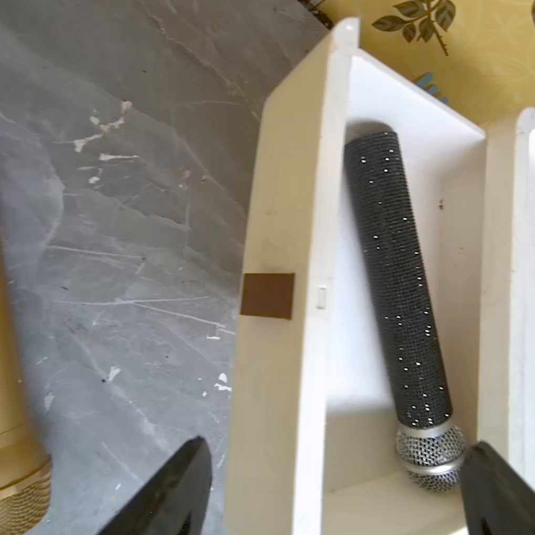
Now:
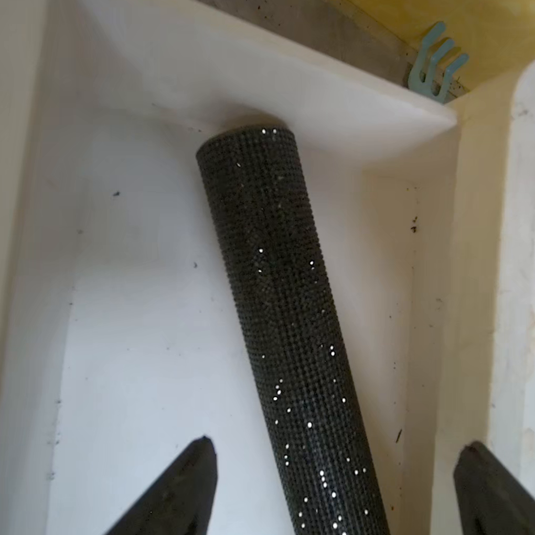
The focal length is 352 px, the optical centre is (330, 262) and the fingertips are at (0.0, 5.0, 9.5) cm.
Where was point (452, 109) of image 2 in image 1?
[482, 129]
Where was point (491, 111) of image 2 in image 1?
[505, 131]
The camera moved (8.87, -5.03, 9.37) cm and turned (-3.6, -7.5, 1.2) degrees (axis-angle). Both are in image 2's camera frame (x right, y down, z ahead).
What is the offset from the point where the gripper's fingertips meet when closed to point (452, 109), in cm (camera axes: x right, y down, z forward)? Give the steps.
In image 1: (482, 129)
Lens distortion: small
Corrected for the turn = (482, 129) rotated by (3.6, 7.5, -1.2) degrees = (542, 89)
Parallax in x = 542 − 452 = 90 px
Pixels from centre = 542 − 330 = 212 px
Depth = (focal length × move right − pixels from centre × move ahead) / parallax = (352 × 8.87 − 212 × 9.37) / 90 = (3122.24 − 1986.44) / 90 = 1135.8 / 90 = 12.6 cm
Right of the camera ≈ 4.4 cm
Down from the camera ≈ -5.1 cm
From the fingertips = (right, down, depth) − fingertips = (4.4, -5.1, 12.6) − (0.0, 5.0, 9.5) = (4.4, -10.1, 3.1) cm
Between the fingers? no
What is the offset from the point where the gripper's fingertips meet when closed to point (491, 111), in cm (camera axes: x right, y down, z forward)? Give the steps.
In image 1: (505, 131)
Lens distortion: small
Corrected for the turn = (505, 131) rotated by (3.6, 7.5, -1.2) degrees = (569, 89)
Parallax in x = 569 − 491 = 78 px
Pixels from centre = 569 − 330 = 239 px
Depth = (focal length × move right − pixels from centre × move ahead) / parallax = (352 × 8.87 − 239 × 9.37) / 78 = (3122.24 − 2239.43) / 78 = 882.81 / 78 = 11.3 cm
Right of the camera ≈ 5.2 cm
Down from the camera ≈ -4.5 cm
From the fingertips = (right, down, depth) − fingertips = (5.2, -4.5, 11.3) − (0.0, 5.0, 9.5) = (5.2, -9.5, 1.8) cm
Between the fingers? no
